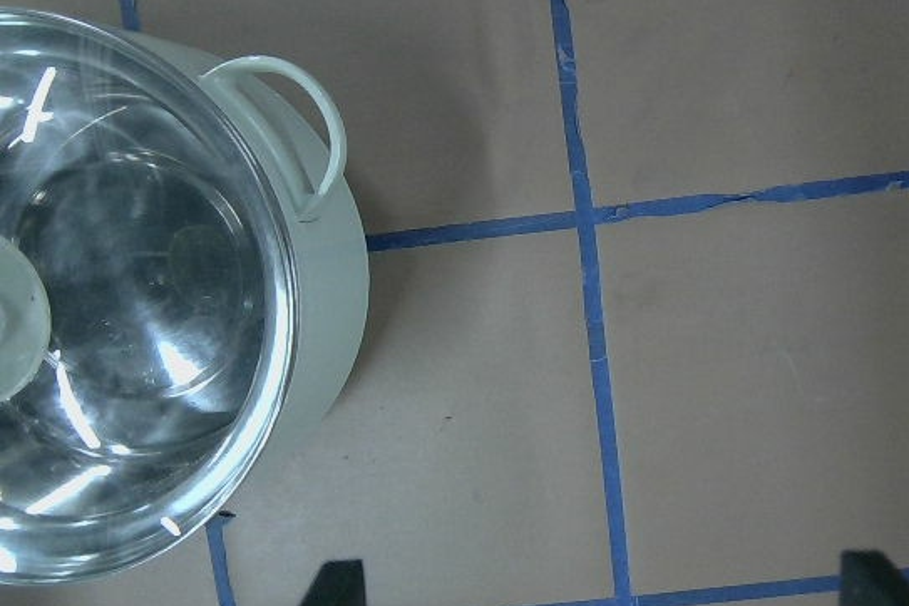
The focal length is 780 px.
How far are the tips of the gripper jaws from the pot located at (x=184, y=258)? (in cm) 33.6 centimetres
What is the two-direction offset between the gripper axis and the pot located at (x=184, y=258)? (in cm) left 20.3 centimetres / up 4.6 centimetres
